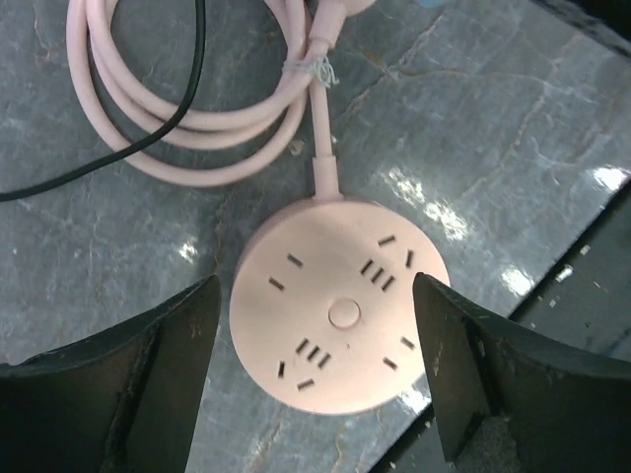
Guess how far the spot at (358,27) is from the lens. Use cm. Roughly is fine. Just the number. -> 17
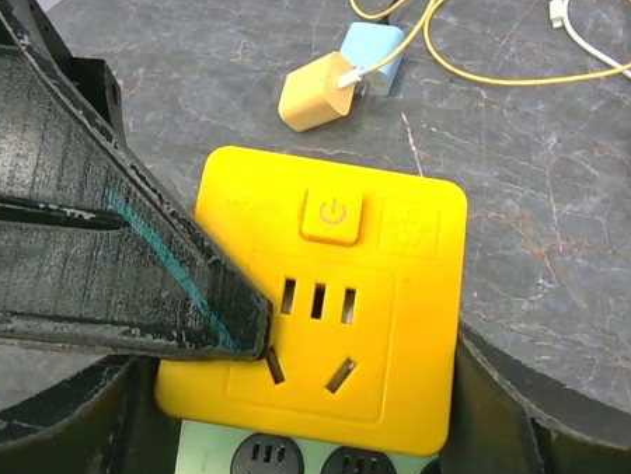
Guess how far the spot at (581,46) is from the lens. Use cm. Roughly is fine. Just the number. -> 39
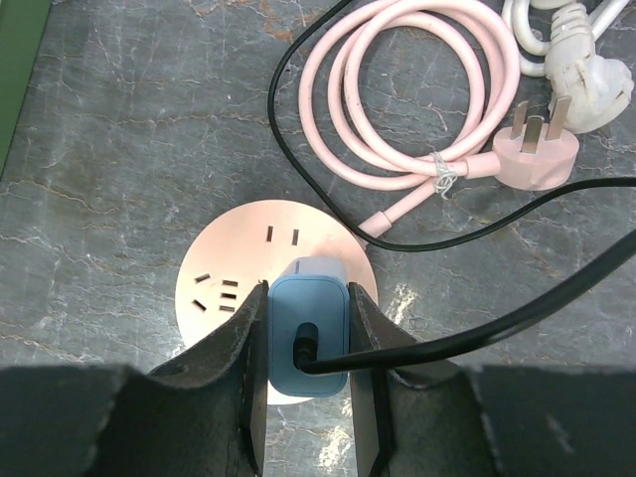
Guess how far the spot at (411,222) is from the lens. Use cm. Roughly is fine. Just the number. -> 21
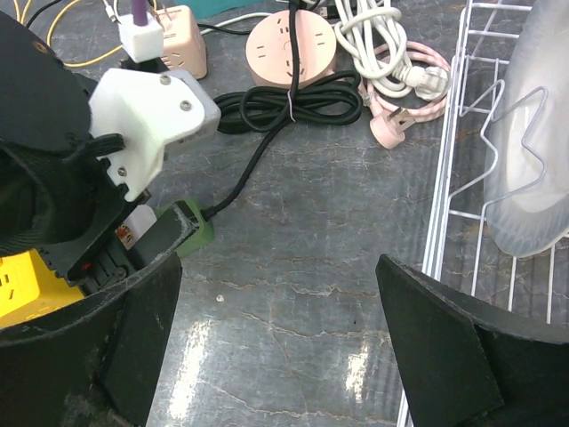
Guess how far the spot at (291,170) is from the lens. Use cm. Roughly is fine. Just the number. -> 37
